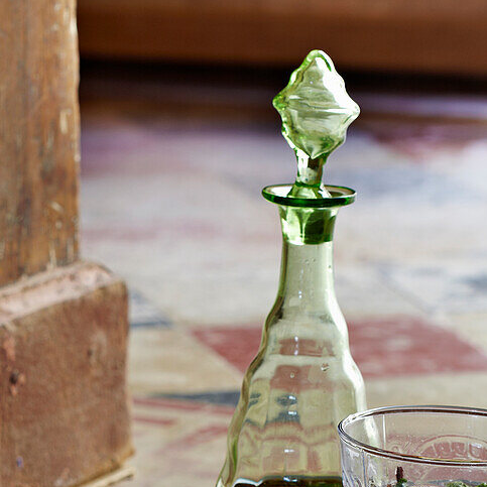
the glass stopper camera range = 1147 millimeters
